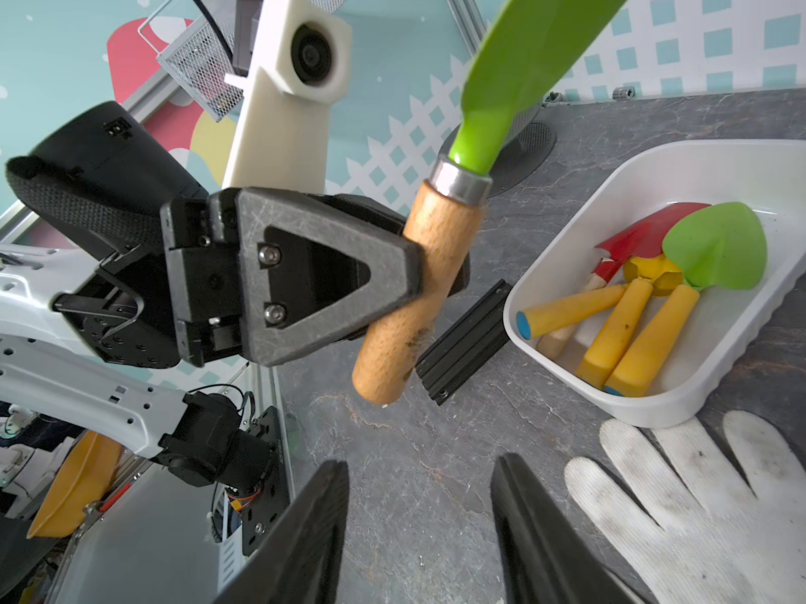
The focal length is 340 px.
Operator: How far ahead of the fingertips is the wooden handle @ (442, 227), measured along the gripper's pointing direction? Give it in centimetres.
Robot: 4.1 cm
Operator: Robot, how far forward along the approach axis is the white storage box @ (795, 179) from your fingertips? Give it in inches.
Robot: 8.6 in
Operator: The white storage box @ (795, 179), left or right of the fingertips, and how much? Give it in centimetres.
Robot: right: 29.9 cm
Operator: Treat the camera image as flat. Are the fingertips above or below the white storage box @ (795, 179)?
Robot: below
